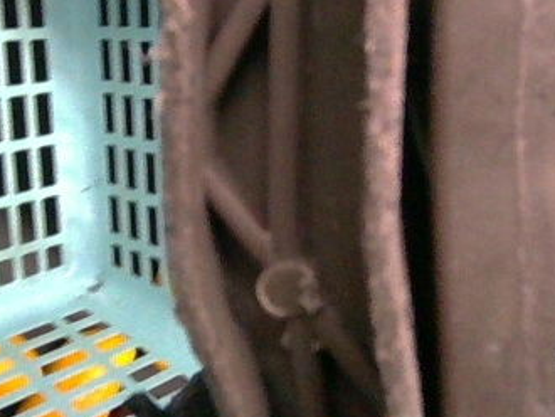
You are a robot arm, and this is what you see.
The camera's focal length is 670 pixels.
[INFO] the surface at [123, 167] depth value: 34.4 cm
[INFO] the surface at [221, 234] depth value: 8.4 cm
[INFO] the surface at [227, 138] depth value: 8.3 cm
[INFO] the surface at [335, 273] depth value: 8.2 cm
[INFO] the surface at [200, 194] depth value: 8.2 cm
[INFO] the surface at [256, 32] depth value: 8.0 cm
